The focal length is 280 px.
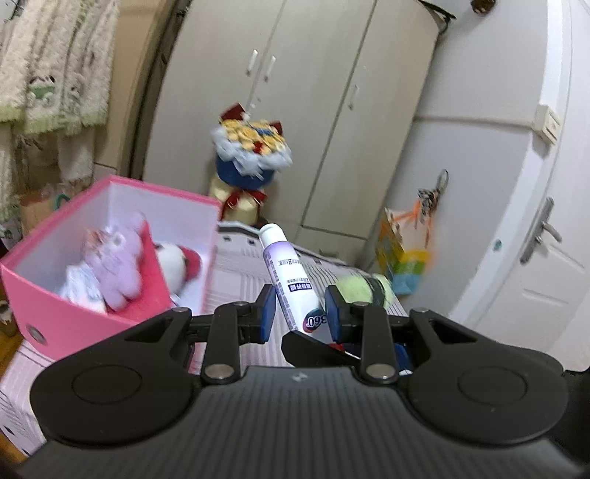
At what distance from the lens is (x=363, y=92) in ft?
3.368

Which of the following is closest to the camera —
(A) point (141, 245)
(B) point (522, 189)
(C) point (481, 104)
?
(A) point (141, 245)

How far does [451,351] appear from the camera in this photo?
0.060m

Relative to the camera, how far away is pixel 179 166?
1002 millimetres

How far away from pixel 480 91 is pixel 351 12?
0.601m

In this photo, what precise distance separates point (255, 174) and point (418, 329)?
0.786 meters

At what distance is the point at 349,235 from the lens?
1.300 metres

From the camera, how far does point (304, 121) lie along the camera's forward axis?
1.036 metres

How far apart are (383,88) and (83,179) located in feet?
4.582

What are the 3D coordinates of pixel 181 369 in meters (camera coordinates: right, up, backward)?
(-0.029, -0.036, -0.059)

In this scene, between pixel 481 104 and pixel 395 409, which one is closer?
pixel 395 409

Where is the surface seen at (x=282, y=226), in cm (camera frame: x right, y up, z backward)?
(-6.6, 0.3, -120.8)

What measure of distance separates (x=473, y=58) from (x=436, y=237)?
74.9 cm

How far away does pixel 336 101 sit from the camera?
102.5 centimetres

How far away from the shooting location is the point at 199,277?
41.1 centimetres

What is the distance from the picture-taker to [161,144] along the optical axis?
95.1 cm

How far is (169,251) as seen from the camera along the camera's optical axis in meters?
0.327

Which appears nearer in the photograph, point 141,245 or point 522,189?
point 141,245

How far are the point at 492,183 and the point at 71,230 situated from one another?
0.965 meters

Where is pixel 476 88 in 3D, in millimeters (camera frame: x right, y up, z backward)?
(659, 510, -759)

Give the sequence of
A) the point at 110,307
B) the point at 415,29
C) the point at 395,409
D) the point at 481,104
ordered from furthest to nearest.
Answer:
the point at 415,29 > the point at 481,104 > the point at 110,307 > the point at 395,409

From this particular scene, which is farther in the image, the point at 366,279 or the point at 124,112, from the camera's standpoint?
the point at 124,112

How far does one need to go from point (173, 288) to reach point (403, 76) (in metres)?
1.200
